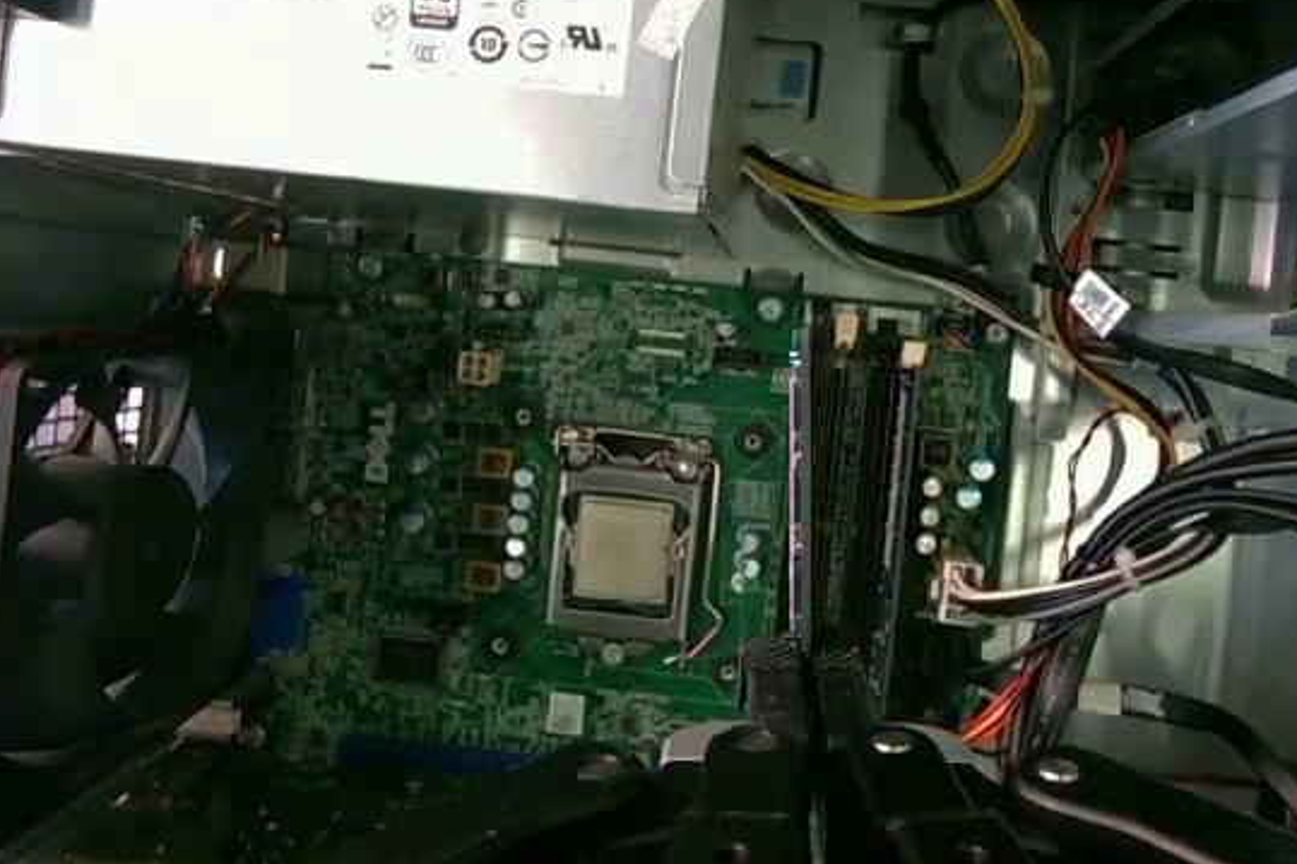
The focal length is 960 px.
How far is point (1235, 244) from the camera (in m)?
0.31
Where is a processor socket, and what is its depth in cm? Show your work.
Location: (636, 489)
Endpoints: (624, 638), (639, 434)
Size in the image = √((639 - 624)² + (638 - 434)²) = 205 px
Real size ≈ 6.5 cm
Depth = focal length · real size / size in the image = 960 · 6.5 / 205 = 30.4 cm
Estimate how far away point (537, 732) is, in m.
0.31
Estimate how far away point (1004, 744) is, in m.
0.26
